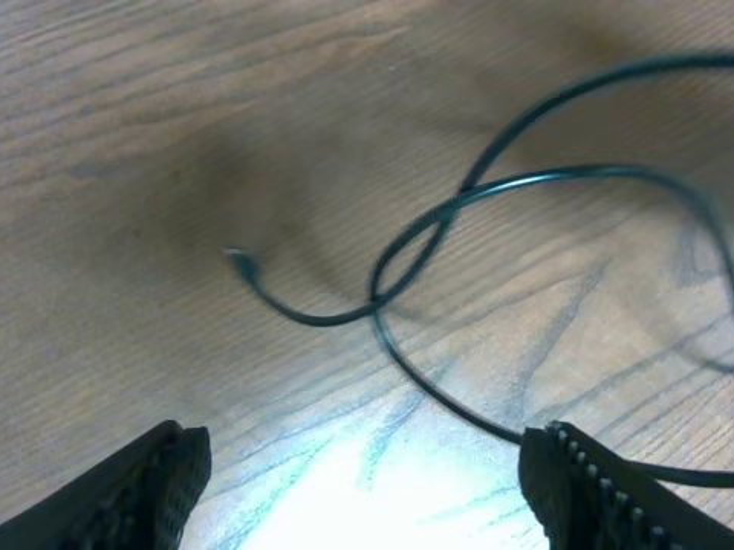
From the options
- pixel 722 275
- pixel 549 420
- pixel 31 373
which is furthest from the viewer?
pixel 722 275

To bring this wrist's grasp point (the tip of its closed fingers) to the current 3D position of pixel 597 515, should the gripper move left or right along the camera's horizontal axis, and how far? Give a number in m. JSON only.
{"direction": "right", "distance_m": 0.036}

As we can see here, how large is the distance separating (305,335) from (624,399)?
185 millimetres

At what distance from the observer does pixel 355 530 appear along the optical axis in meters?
0.25

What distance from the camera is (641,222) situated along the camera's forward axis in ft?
0.98

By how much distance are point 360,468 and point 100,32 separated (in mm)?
277

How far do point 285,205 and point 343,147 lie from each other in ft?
0.15

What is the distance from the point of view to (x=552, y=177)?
29.5cm

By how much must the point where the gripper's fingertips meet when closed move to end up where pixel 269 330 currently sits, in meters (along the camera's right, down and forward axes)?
(-0.050, -0.004, 0.167)

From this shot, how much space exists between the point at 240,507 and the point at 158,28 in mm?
264

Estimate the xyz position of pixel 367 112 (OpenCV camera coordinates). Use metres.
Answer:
(0.000, -0.094, 0.287)

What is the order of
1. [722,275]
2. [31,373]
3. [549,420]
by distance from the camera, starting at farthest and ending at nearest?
[722,275], [549,420], [31,373]

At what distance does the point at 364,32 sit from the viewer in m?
0.29

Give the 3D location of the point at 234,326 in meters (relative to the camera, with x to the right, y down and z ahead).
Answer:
(-0.069, 0.027, 0.260)

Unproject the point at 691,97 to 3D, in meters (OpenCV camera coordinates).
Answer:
(0.209, -0.115, 0.316)

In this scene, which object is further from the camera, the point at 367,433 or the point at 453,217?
the point at 453,217

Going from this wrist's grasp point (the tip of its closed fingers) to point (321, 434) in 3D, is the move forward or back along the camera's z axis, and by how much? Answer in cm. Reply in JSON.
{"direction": "forward", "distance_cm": 16.3}

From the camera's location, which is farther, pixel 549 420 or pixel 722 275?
pixel 722 275

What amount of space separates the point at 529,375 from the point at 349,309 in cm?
10.7

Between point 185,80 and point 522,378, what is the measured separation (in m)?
0.25

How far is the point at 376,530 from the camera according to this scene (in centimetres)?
25.4

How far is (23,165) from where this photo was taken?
259 mm

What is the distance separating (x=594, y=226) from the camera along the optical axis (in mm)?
295

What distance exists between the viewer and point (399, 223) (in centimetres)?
28.0

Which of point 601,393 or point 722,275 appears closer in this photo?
point 601,393

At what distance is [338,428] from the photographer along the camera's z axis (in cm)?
25.9

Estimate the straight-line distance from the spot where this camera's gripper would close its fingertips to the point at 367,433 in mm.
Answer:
173
